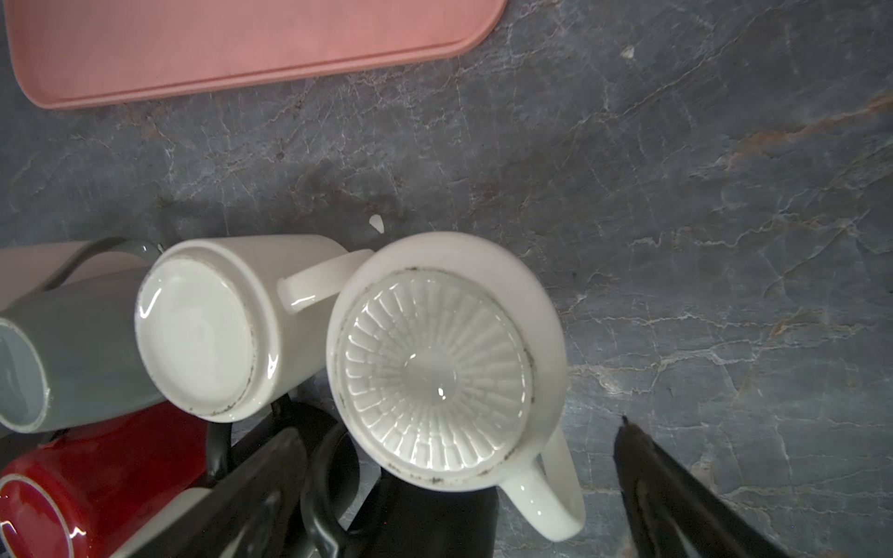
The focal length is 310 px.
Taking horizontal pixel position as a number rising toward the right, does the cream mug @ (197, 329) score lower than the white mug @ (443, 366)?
yes
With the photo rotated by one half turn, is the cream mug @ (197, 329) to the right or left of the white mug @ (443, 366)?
right
